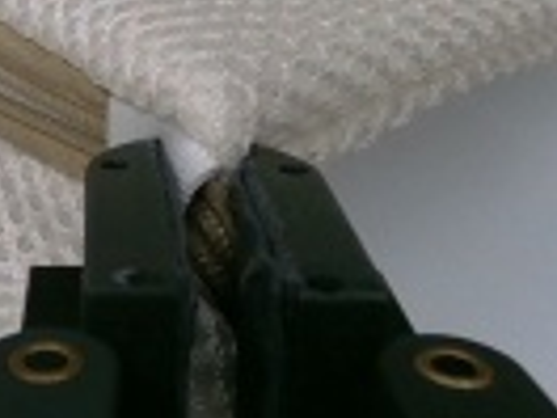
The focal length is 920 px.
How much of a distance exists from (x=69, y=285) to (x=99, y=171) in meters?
0.013

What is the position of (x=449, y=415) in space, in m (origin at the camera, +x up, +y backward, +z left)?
(-0.014, -0.066, -0.011)

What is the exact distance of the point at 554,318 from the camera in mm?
199

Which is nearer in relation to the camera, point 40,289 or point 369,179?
point 40,289

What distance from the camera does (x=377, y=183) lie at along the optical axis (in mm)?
207

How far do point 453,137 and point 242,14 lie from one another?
0.110 meters

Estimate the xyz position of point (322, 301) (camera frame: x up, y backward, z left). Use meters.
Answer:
(-0.007, -0.074, -0.003)

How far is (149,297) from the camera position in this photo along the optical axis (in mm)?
73

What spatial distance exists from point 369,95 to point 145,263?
0.059 m

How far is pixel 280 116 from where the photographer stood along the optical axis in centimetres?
11.1

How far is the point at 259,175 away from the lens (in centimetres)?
9.5

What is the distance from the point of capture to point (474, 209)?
0.209 m

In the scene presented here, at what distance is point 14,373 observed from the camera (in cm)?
6.6

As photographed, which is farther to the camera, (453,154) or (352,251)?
(453,154)

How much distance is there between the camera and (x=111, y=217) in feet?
0.276

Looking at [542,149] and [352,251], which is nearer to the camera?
[352,251]

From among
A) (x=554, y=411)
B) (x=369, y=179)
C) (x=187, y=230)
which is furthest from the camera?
(x=369, y=179)

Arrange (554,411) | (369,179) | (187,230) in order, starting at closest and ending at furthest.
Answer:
(554,411) < (187,230) < (369,179)

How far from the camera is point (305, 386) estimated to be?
7.6 centimetres

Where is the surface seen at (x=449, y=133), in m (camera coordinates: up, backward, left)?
(0.018, -0.220, -0.038)

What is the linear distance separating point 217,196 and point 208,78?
14 millimetres

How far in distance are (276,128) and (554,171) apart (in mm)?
123

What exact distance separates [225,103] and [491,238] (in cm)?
11.7
